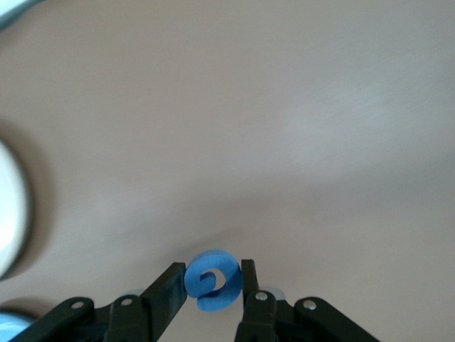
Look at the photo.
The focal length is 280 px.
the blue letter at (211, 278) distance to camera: 15.6cm
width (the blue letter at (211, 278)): 3.2cm
